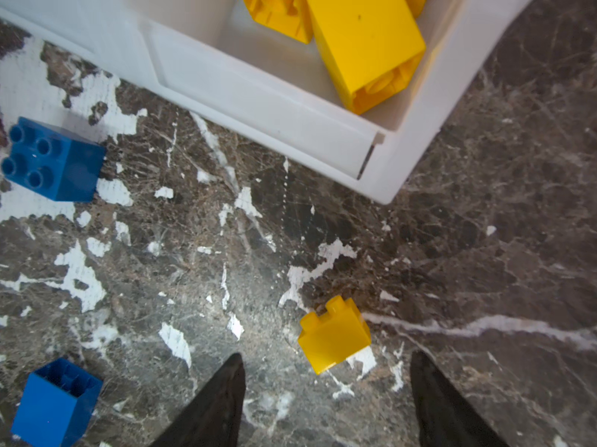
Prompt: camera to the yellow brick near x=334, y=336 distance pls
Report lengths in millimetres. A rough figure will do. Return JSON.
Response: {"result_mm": 122}

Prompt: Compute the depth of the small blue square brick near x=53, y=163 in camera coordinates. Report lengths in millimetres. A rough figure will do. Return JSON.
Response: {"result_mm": 127}

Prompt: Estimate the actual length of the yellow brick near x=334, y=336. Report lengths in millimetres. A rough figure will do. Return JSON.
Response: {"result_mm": 33}

